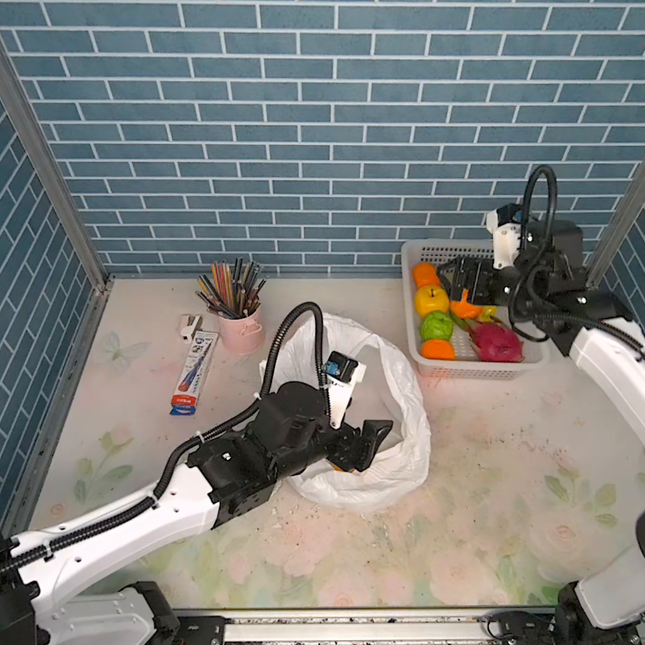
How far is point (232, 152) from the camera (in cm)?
101.7
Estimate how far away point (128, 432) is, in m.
0.976
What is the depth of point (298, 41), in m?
0.857
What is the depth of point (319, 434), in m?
0.649
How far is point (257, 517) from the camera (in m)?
0.875
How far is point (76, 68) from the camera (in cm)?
89.5
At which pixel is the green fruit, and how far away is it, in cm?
(437, 324), 106.1 cm
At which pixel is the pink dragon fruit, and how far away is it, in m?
(493, 342), 1.022 m
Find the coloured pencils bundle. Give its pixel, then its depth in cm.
(223, 287), 103.0 cm
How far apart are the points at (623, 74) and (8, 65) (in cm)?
105.8
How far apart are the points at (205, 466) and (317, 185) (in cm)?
69.2
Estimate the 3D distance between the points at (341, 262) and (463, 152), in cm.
37.7
